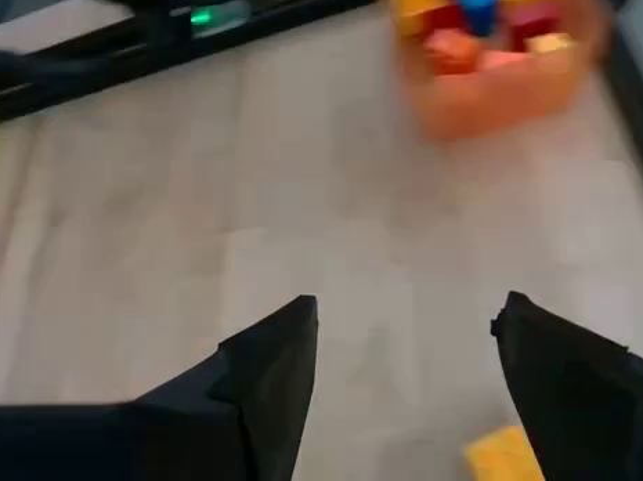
**Would a small pan to the left move the yellow block located at (501, 458) closer to the edge of the picture?**
Yes

**Someone sharing the camera's viewpoint is told to glance toward the small orange block located at (452, 47). With 12 o'clock straight ahead, should they glance nearer 9 o'clock or 3 o'clock?**
3 o'clock

**From the middle of the image, which direction, left or right, should a sideways sweep go so that it meets the small orange block located at (452, 47) on its way to the border?**
Right

**In a depth image where larger numbers mean farther from the camera, which would have the larger value, the yellow block located at (501, 458) or the small orange block located at (452, 47)?**
The small orange block

